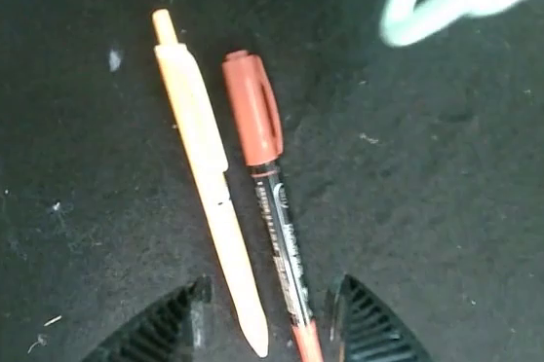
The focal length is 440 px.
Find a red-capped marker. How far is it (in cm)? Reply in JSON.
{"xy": [272, 211], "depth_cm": 18.8}
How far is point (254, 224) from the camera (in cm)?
19.4
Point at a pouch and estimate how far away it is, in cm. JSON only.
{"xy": [442, 9], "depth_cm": 17.8}
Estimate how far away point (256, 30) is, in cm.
17.2
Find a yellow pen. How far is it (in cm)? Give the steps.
Pixel: (209, 173)
Edges: (161, 8), (266, 355)
Size in the image = sqrt((266 - 161)**2 + (355 - 8)**2) = 363 px
Physical size ~ 15.6 cm
Distance from the camera = focal length * physical size / size in the image = 440 * 15.6 / 363 = 18.9 cm
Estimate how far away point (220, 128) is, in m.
0.180
